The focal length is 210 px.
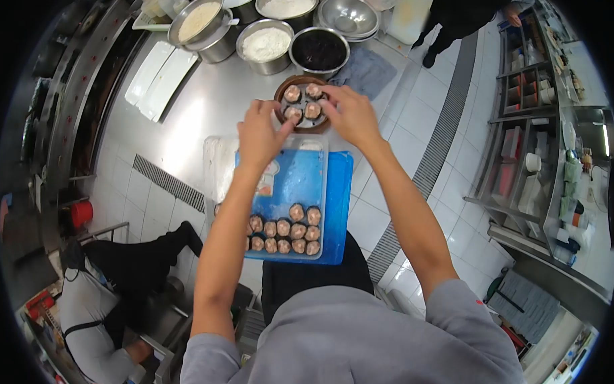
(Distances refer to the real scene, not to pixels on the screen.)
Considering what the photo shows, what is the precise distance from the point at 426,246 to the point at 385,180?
135mm

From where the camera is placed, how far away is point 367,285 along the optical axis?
0.51 metres

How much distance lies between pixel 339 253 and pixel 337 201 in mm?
141

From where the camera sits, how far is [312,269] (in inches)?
23.13

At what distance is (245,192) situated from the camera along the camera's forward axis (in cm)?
33.0

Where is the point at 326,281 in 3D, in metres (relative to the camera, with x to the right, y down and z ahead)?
(0.053, 0.249, 0.536)

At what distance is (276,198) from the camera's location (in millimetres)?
511

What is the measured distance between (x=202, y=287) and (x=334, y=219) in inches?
13.83

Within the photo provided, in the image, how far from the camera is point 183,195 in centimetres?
131.1

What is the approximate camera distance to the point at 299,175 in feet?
1.64

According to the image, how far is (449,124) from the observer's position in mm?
1295

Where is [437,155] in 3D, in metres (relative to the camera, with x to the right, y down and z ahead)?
(0.983, -0.287, 1.320)

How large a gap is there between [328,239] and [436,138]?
1326 millimetres

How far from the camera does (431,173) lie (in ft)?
4.34

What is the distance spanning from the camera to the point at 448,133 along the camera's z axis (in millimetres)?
1317

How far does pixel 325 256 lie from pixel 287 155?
0.28 metres

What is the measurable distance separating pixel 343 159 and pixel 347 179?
0.169 feet

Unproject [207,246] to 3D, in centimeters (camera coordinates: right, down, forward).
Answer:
(-16.4, 8.8, 30.4)
